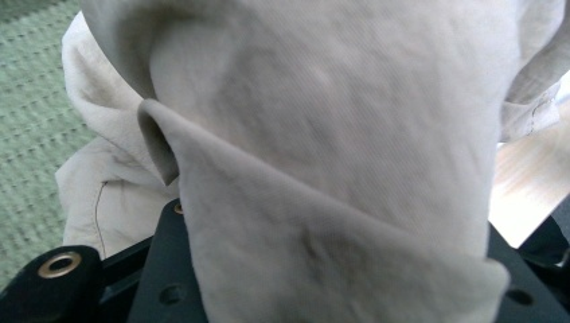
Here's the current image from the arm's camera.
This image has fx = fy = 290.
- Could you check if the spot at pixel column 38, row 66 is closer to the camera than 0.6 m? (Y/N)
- Y.
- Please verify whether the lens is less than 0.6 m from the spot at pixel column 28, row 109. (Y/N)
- Y.
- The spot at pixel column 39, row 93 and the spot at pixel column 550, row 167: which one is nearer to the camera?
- The spot at pixel column 39, row 93.
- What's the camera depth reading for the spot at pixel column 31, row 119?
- 0.290 m.
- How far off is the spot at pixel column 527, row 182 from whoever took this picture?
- 0.351 m.
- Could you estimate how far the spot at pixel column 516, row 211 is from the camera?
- 0.337 m.
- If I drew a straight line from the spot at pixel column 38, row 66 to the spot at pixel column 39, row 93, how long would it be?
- 0.032 m.
